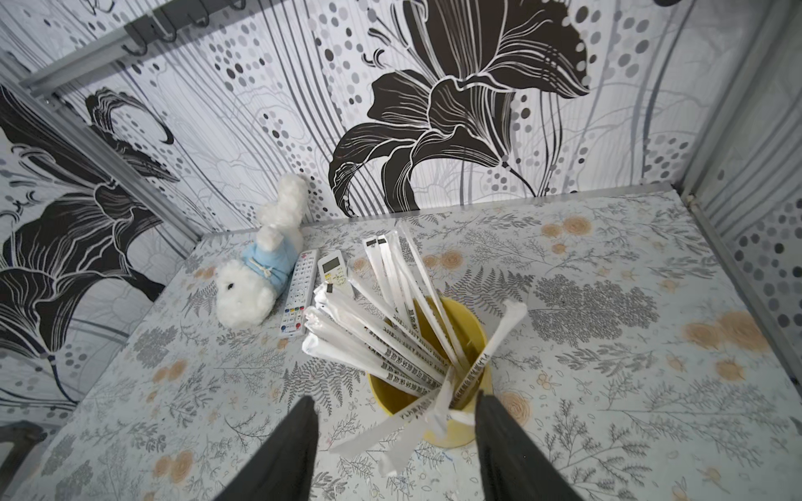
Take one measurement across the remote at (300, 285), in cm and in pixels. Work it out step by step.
Actual span ≈ 17.5 cm
Edges: (289, 336), (309, 249)
Span in pixels = sqrt((309 - 289)^2 + (336 - 249)^2) = 89 px
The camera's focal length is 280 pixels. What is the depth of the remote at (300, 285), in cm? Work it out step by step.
Distance from the camera = focal length * actual span / span in pixels = 280 * 17.5 / 89 = 55.1 cm
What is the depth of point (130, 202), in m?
0.736
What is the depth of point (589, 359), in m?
0.352
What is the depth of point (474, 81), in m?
0.440
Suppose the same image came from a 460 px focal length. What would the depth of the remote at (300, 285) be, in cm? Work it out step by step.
Distance from the camera = focal length * actual span / span in pixels = 460 * 17.5 / 89 = 90.4 cm
